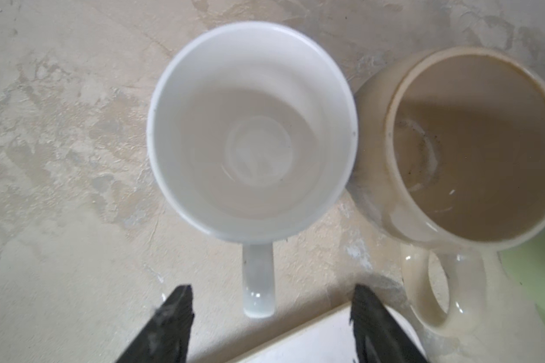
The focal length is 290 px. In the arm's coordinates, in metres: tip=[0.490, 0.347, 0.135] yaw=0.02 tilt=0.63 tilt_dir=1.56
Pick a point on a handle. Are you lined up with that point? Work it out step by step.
Handle: at (258, 262)
Going straight down, the gripper lands at: (268, 283)
Offset right in the picture: about -0.004 m
Offset up in the picture: about 0.007 m
Picture right, in the arm's axes = (cos(yaw), sin(yaw)) = (cos(0.02), sin(0.02)) = (1.000, 0.020)
Picture up, in the arm's axes = (-sin(yaw), cos(yaw)) = (-0.020, 1.000)
Move = offset right * picture right + offset up * picture up = -0.004 * (1.000, 0.020) + 0.007 * (-0.020, 1.000) = (-0.004, 0.007) m
Target = tip + move = (0.490, 0.347) + (-0.004, 0.007) = (0.486, 0.354) m
Length of the move = sqrt((-0.004)^2 + 0.007^2) = 0.008 m
Lined up (within 0.02 m)? 0.008 < 0.02, so yes
